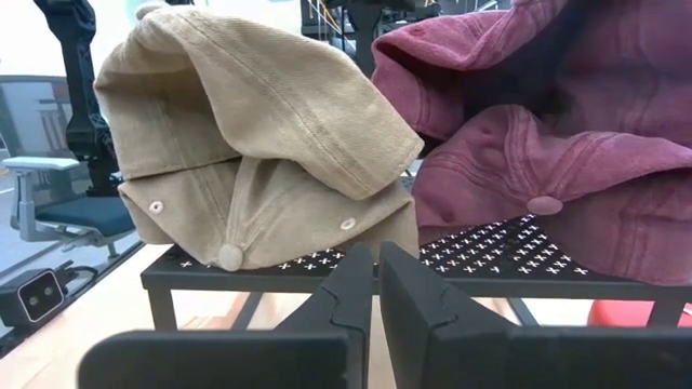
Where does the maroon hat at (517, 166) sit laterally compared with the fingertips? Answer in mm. Right 100 mm.
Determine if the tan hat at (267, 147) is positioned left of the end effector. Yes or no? Yes.
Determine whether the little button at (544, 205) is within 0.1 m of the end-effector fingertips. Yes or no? No.
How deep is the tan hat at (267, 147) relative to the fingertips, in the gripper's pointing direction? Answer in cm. About 9.0 cm.
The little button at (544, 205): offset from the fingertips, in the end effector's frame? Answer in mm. Right 119 mm / down 30 mm / forward 115 mm.
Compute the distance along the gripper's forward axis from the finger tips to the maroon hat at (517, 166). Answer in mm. About 122 mm.
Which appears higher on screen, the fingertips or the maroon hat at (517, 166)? The maroon hat at (517, 166).
